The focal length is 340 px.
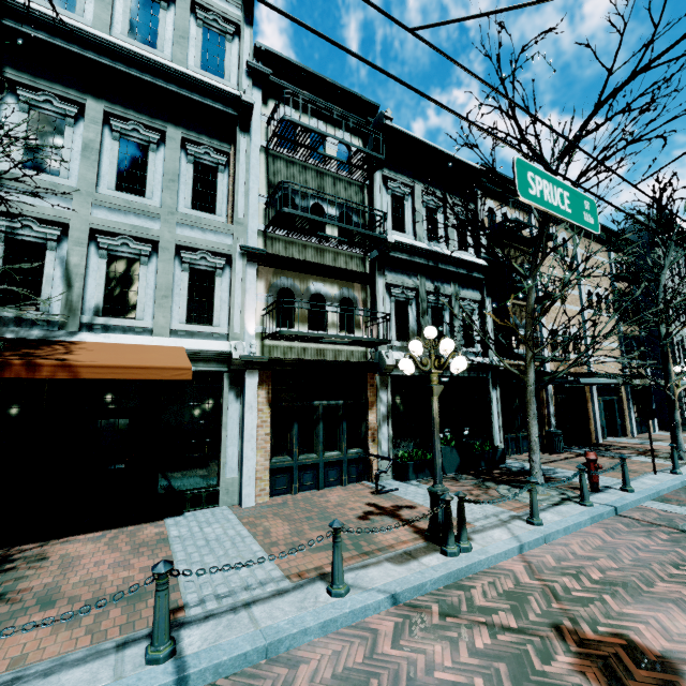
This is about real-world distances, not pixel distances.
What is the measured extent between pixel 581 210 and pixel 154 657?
21.5ft

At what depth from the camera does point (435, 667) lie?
3.32 meters

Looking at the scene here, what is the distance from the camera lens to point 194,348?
25.0ft

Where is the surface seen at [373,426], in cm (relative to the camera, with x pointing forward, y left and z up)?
(997, -89, -241)

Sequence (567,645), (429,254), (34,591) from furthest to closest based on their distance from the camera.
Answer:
(429,254) > (34,591) > (567,645)

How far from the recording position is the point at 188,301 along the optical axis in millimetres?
8102

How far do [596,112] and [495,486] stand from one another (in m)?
8.90

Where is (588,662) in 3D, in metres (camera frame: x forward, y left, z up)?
(3.35, -2.40, -3.13)

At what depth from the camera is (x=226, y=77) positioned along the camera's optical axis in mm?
9320

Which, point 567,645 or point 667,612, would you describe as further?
point 667,612

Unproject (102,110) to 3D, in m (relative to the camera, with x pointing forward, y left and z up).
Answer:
(7.80, 5.48, 5.28)

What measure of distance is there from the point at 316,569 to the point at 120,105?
10511mm

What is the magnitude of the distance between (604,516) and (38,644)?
926cm

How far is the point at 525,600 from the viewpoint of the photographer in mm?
4363

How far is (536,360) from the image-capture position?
13875 mm

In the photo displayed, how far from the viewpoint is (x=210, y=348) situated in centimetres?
781

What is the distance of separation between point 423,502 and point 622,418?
57.1 ft

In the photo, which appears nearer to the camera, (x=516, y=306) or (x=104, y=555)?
(x=104, y=555)

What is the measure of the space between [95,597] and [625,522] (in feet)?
30.2

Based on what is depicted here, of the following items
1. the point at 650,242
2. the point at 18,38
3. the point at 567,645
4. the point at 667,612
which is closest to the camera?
the point at 567,645

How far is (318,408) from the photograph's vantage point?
30.6 feet

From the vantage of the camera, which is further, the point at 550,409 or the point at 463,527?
the point at 550,409

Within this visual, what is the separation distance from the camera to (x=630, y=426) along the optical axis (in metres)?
18.9
